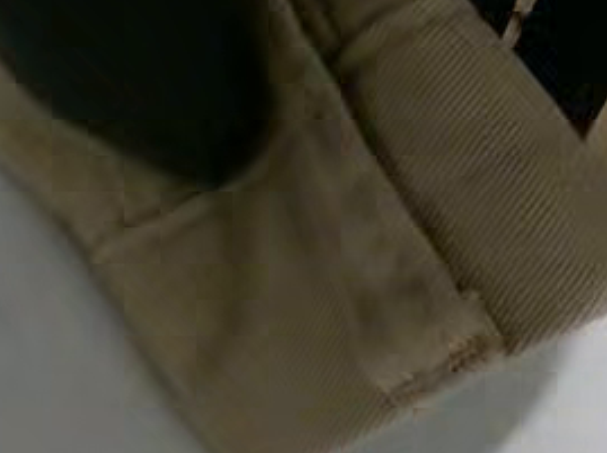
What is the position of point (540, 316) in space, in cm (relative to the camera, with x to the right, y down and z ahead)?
(2.4, 0.9, 8.9)

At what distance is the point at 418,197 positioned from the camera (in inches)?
3.63

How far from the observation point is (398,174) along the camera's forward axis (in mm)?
93

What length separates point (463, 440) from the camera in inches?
5.59

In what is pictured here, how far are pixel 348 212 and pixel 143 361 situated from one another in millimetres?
44

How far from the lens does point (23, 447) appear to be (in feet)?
0.360

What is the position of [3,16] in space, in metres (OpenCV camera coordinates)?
(-0.023, -0.016, 0.072)

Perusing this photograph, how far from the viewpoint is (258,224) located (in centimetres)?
10.2

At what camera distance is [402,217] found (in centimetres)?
9.2

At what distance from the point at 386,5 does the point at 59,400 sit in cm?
6.4

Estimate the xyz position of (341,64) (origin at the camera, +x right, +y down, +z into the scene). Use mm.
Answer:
(4, -17, 95)

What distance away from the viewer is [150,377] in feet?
0.405

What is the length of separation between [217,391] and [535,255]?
0.043m

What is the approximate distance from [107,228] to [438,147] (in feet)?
0.147

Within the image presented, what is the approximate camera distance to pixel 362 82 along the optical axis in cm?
9.4

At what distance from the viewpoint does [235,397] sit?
0.108 metres
